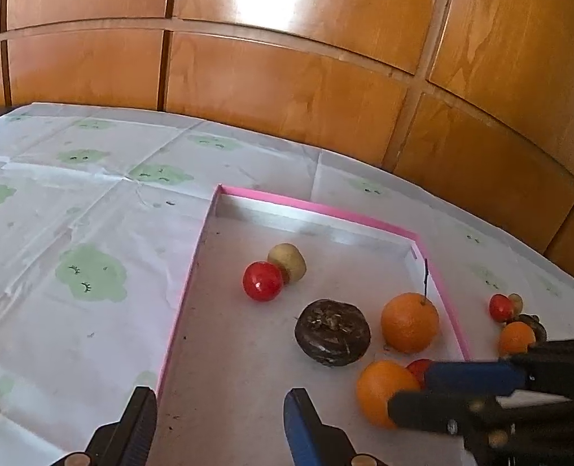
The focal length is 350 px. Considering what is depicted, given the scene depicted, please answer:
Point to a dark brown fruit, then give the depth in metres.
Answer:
(332,332), 0.189 metres

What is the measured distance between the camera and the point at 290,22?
44.7 centimetres

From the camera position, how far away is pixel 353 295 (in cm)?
25.7

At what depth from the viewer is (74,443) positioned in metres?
0.116

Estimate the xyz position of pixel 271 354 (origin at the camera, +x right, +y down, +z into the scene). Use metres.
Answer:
(-0.008, 0.070, 0.192)

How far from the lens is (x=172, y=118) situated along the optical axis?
1.622ft

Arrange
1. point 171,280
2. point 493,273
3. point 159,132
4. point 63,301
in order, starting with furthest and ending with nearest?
1. point 159,132
2. point 493,273
3. point 171,280
4. point 63,301

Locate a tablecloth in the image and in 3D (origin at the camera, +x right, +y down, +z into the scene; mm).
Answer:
(7,261), at (-204, 11, 195)

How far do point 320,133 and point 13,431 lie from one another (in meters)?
0.530

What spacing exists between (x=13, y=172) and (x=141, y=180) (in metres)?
0.158

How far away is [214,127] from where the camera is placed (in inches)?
19.32

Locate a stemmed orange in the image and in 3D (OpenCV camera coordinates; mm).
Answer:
(409, 321), at (82, 54, 212)

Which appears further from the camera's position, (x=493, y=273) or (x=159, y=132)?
(x=159, y=132)

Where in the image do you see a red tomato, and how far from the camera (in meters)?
(262, 281), 0.213 meters

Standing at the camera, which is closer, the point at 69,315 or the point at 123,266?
the point at 69,315

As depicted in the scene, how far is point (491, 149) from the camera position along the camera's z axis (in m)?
0.494

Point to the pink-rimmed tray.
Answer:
(196, 275)

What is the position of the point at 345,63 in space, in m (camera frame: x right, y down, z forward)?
(0.096, -0.255, 0.471)

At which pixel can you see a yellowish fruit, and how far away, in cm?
(288, 262), 23.3 cm

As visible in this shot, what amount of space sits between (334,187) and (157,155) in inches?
8.25

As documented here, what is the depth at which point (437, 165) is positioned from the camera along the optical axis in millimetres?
529

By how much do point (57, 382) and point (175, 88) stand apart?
0.500 metres

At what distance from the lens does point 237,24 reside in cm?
45.6
